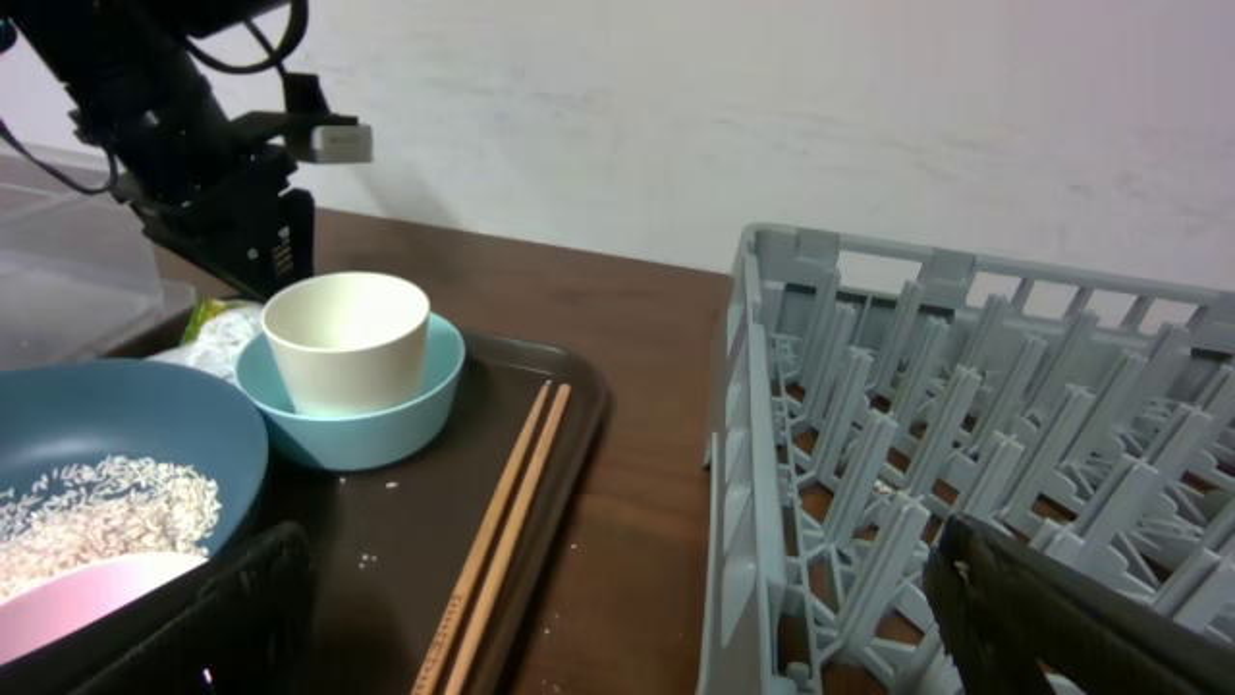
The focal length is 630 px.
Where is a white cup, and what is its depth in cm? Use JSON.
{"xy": [344, 321], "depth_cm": 32.9}
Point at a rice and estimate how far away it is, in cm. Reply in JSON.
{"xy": [139, 504], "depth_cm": 28.8}
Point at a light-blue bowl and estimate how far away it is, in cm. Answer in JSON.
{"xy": [354, 443], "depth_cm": 30.3}
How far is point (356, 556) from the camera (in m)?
0.28
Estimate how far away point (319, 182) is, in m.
0.65
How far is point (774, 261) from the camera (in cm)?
45.6
